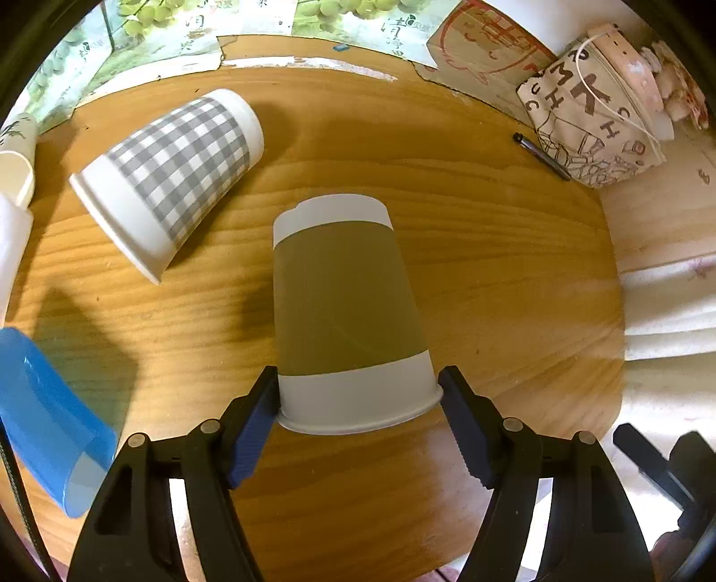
<question>Camera-wise, the spot at (x=362, y=473) or the spot at (x=565, y=149), which is closer?</question>
<answer>the spot at (x=362, y=473)</answer>
<question>Camera-wise, the spot at (x=366, y=74) or the spot at (x=522, y=91), which is closer?</question>
<answer>the spot at (x=366, y=74)</answer>
<question>Camera-wise, the spot at (x=381, y=432) or the spot at (x=260, y=379), which is closer?</question>
<answer>the spot at (x=260, y=379)</answer>
